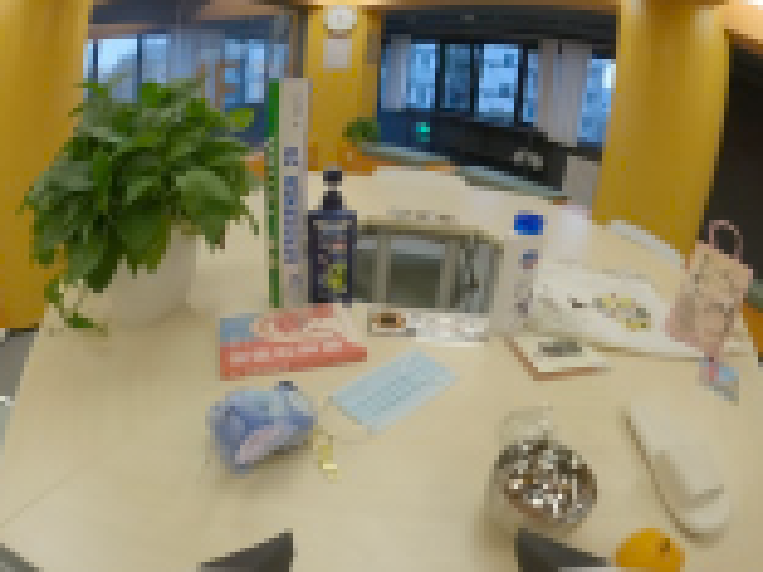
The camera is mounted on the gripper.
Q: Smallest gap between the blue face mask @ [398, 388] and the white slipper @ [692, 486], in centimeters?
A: 25.3 cm
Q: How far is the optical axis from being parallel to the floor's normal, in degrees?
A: 63°
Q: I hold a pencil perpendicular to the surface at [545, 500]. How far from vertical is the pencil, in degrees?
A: 10°
